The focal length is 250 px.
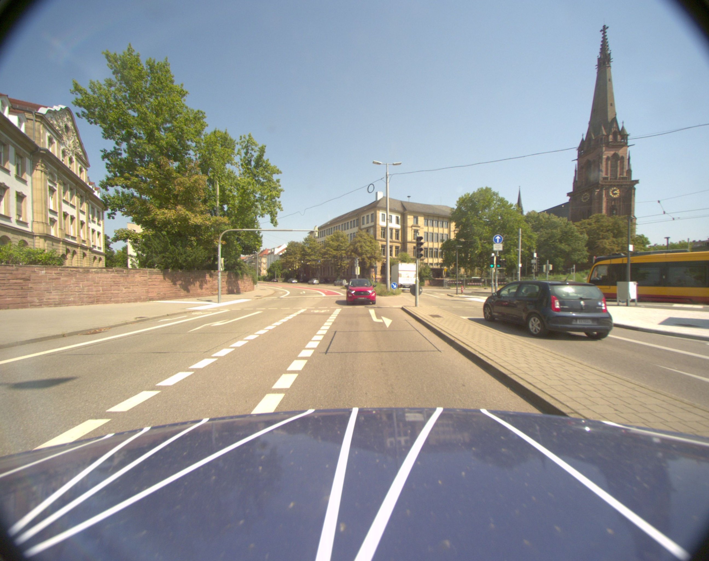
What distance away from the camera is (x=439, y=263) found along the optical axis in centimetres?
5896

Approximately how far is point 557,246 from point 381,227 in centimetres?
3699

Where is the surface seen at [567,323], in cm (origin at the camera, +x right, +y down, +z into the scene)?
(453, 87, 534)

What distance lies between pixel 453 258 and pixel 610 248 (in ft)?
131

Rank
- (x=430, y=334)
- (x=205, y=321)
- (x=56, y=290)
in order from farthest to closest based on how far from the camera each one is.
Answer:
1. (x=56, y=290)
2. (x=205, y=321)
3. (x=430, y=334)

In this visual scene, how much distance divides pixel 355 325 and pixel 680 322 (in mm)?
12382

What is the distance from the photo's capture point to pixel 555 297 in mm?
6248

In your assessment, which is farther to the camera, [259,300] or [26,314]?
[259,300]

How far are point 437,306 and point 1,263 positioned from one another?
22980 millimetres

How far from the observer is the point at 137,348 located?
256 inches

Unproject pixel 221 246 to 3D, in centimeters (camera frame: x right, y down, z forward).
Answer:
(-1151, -314, 2134)

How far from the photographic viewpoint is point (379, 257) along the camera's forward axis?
5660cm

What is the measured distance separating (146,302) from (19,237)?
20130 millimetres

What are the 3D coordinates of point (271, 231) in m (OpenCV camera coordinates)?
(-6.27, -3.84, 18.57)

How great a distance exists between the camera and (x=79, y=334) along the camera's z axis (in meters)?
8.03

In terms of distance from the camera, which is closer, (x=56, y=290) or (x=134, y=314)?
(x=134, y=314)

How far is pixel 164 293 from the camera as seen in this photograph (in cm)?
1842

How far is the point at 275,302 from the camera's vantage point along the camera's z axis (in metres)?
19.6

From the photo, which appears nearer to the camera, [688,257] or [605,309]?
[605,309]

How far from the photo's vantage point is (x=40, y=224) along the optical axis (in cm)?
2692

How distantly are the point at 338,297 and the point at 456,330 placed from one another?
1618cm

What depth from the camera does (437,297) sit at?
22998 mm

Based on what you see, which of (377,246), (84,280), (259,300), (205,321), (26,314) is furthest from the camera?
(377,246)
